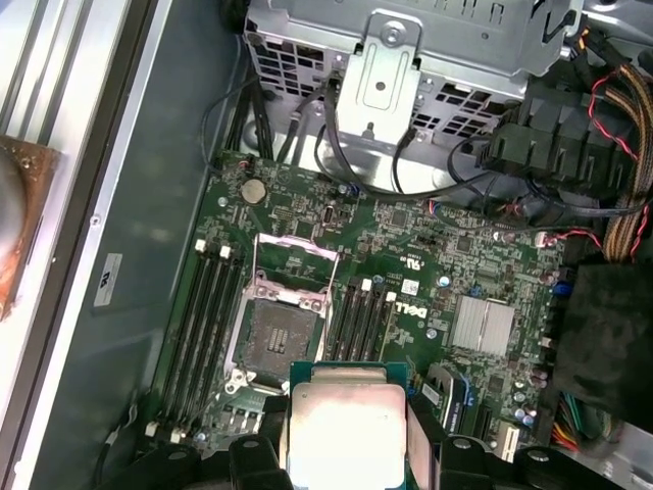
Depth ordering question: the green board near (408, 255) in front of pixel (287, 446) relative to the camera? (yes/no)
no

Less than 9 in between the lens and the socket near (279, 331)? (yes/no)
no

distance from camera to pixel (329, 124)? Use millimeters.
about 272 mm

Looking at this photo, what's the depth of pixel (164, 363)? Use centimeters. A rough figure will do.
about 33 cm

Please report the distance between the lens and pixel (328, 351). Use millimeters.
about 329 mm

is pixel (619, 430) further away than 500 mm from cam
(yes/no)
no

